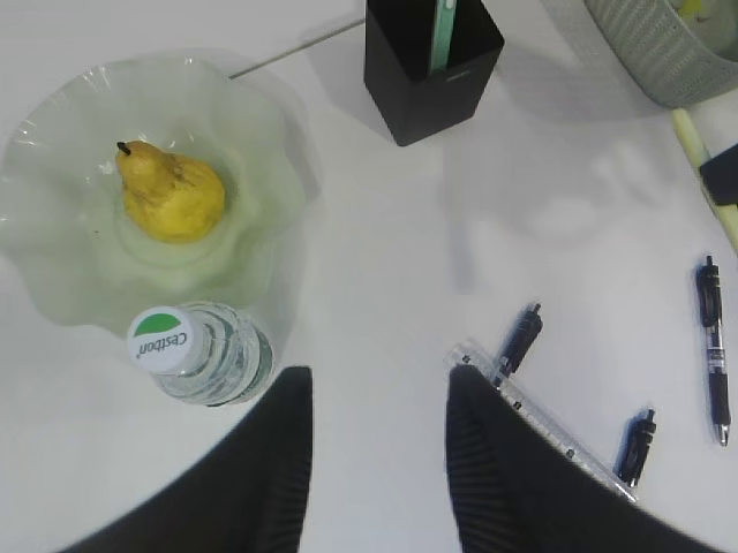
Exchanging the pear at (173, 190) with the green pen at (439, 39), does the pear at (173, 190) travel toward the image's left or right side?
Answer:
right
Printed on a clear overhead transparency and flipped over, which side of the pear at (173, 190) would the green pen at (439, 39) show up on, left or right?
Answer:
left
If you slide a card upward over the picture from the bottom, which of the green pen at (439, 39) or the pear at (173, 190) disappears later?
Answer:
the green pen
